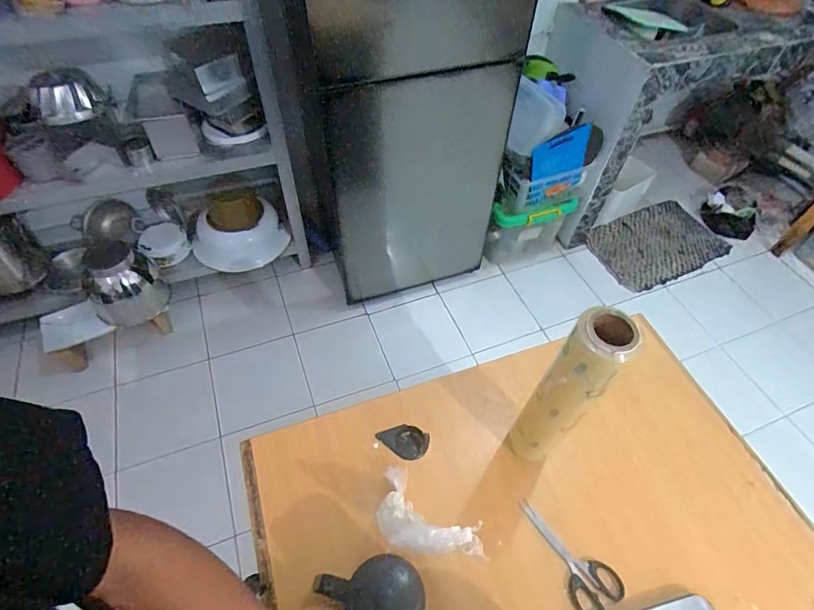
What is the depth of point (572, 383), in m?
0.528
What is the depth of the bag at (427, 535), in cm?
56.9
